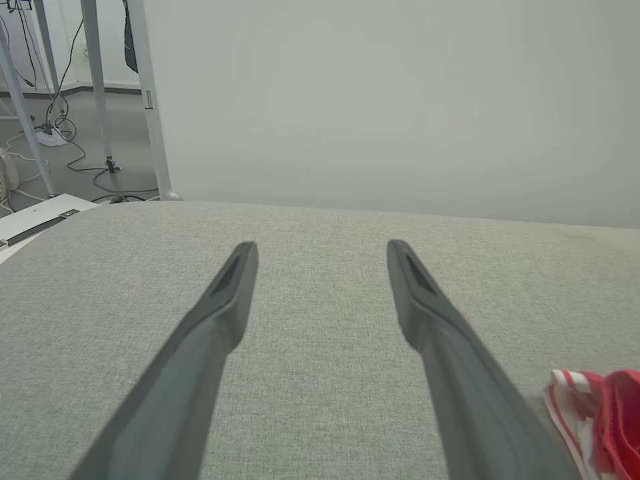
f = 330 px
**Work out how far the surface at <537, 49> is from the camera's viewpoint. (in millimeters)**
approx. 486 mm

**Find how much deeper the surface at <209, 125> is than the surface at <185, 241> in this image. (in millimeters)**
approx. 190 mm

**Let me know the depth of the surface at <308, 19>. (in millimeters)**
approx. 459 mm

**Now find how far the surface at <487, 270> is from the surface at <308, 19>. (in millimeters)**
approx. 417 mm

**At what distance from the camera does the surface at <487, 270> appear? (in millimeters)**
approx. 338 mm

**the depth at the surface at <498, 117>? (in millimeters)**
approx. 539 mm

